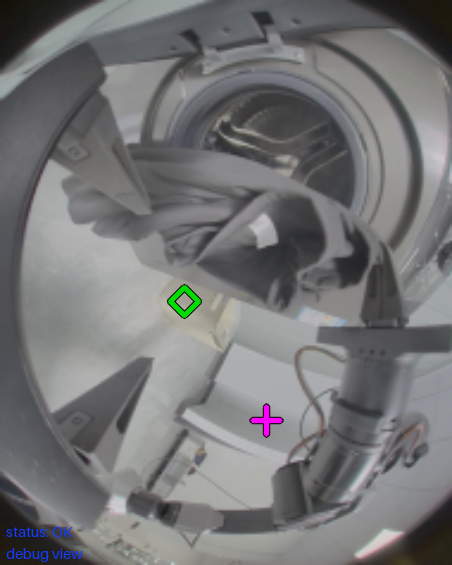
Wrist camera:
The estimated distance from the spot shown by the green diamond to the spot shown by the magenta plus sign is 8 feet.
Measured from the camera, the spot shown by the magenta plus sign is 6 feet away.
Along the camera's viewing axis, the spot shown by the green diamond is 2 feet out.
